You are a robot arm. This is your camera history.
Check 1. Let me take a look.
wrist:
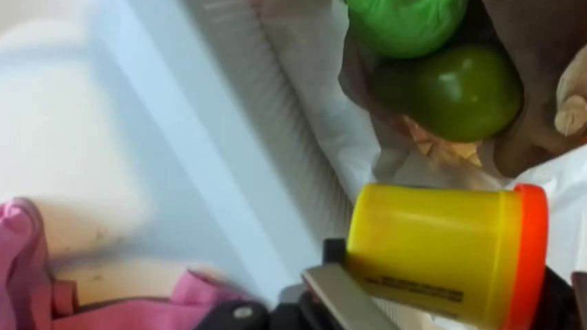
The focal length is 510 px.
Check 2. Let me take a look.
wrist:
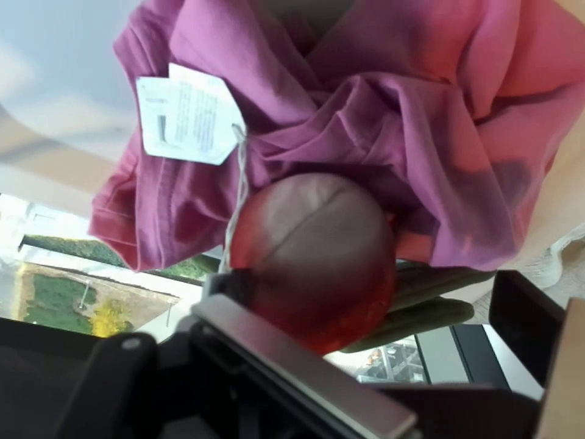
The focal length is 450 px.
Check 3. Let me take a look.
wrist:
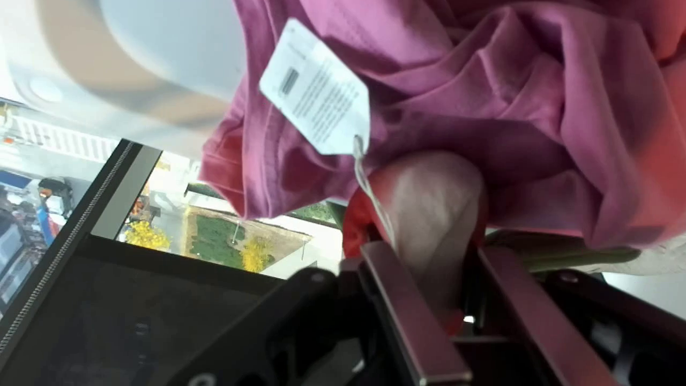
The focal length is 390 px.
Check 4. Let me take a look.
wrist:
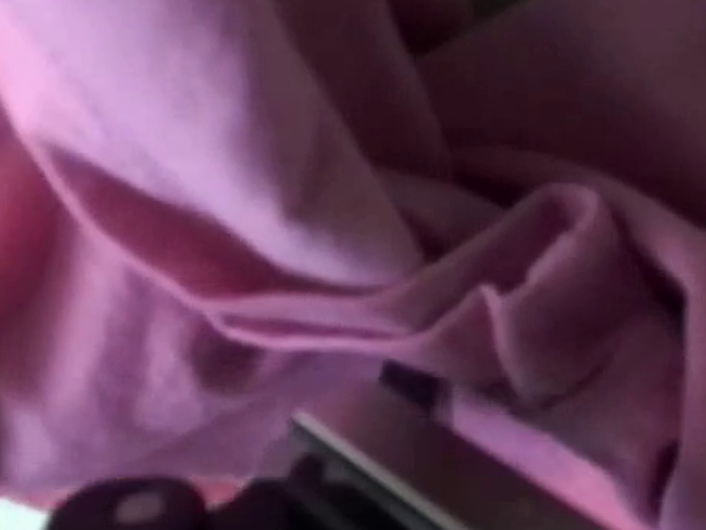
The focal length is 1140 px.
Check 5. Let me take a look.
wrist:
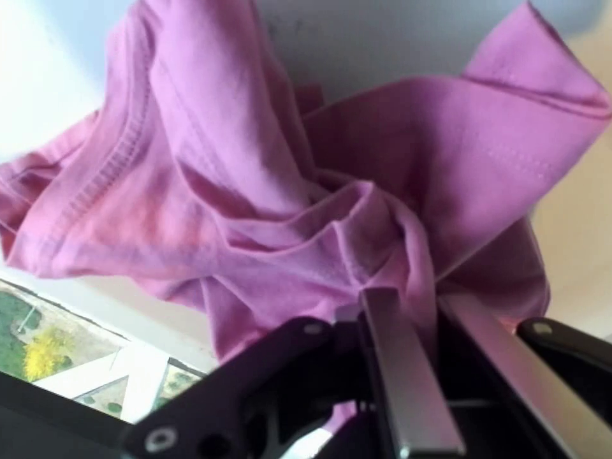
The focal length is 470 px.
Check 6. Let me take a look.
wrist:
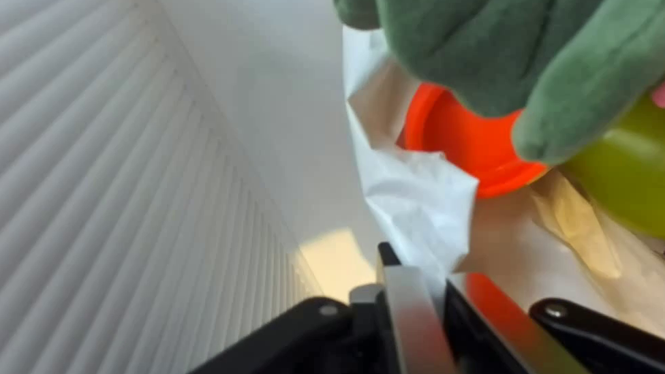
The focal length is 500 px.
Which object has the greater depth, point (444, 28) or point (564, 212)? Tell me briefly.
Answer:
point (564, 212)
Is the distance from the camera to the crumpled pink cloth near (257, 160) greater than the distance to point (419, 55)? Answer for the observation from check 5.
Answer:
no
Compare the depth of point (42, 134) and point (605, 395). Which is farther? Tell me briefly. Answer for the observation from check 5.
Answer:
Point (42, 134), I'd say.
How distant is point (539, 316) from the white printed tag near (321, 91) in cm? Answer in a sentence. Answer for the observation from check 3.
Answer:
They're about 9.9 centimeters apart.
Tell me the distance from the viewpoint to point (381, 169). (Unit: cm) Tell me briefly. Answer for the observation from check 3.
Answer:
Maybe 14.3 centimeters.
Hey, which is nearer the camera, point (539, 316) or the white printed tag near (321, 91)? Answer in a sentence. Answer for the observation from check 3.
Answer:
Point (539, 316) is in front.
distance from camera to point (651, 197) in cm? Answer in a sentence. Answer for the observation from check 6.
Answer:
I'd say 17.6 centimeters.
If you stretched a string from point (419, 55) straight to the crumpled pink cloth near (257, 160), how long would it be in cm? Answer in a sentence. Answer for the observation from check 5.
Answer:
The distance is about 7.7 centimeters.
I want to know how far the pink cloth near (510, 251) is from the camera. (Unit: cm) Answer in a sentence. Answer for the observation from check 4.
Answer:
The depth is 12.5 centimeters.
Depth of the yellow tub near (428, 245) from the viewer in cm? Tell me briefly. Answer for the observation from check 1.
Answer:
Looks like 13.1 centimeters.
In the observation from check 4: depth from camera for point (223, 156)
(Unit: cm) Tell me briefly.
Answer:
Somewhere near 11.2 centimeters.
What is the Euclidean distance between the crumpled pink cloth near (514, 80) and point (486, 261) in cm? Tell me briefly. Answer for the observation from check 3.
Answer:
Around 6.1 centimeters.
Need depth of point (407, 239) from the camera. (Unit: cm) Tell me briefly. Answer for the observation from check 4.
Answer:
12.3 centimeters.
